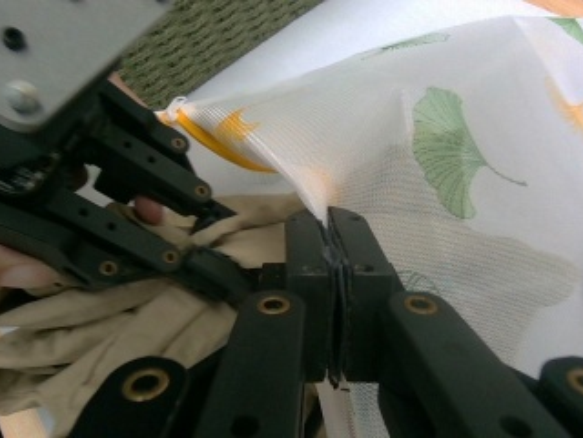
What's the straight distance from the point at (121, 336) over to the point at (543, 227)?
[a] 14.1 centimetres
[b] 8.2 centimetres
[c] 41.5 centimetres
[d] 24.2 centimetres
d
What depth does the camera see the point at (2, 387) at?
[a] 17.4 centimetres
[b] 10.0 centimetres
a
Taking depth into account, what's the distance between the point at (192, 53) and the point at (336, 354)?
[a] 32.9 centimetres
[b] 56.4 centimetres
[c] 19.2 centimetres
a
